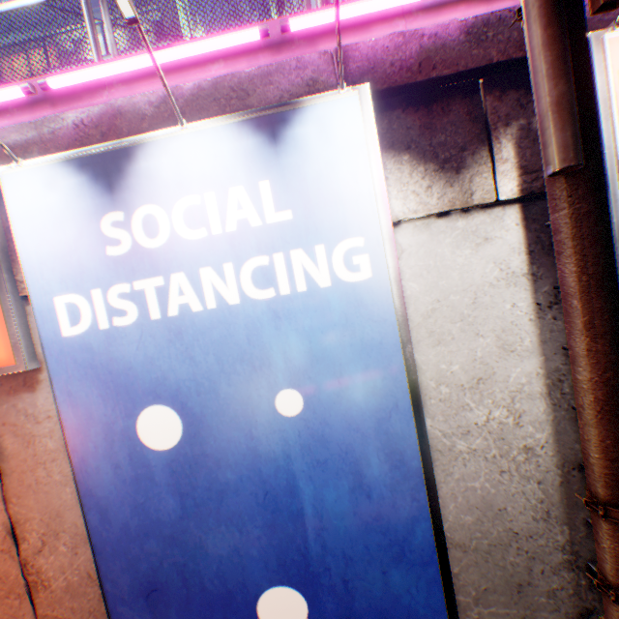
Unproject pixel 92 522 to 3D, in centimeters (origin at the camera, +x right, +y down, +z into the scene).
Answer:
(-169, 166, 241)

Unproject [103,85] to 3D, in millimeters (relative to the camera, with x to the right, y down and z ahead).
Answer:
(-2091, -2268, 3135)

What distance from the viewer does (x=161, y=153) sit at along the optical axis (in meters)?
2.17

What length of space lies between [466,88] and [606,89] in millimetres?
970

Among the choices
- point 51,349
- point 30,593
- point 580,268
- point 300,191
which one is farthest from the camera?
point 30,593

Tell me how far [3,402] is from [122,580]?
6.88ft

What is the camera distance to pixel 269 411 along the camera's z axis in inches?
89.5

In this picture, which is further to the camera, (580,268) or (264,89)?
(264,89)

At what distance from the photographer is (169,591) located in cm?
242

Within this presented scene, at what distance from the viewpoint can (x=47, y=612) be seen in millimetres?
3240

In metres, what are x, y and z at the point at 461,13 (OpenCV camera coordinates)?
(1.44, -2.80, 2.92)

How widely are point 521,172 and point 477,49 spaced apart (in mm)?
1033

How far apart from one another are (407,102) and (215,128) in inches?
65.9

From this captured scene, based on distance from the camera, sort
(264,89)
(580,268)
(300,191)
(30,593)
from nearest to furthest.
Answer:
(580,268) < (300,191) < (264,89) < (30,593)

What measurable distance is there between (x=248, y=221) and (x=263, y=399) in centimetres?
129

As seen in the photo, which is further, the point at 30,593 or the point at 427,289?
the point at 30,593

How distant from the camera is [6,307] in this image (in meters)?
2.86

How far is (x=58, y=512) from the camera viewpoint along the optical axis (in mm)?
3148

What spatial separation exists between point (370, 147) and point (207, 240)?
1307 millimetres

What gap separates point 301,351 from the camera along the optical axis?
223 centimetres

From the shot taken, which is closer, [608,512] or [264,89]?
[608,512]

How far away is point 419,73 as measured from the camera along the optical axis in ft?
8.17

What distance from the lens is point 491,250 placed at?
2.76 meters
